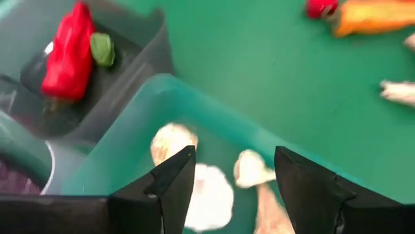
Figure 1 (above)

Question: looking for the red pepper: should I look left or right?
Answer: Left.

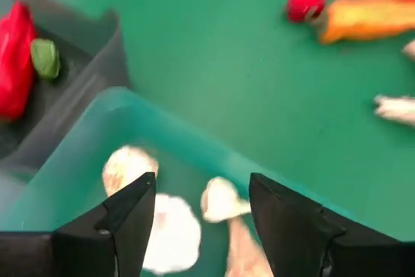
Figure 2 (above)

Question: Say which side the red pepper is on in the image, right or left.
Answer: Left.

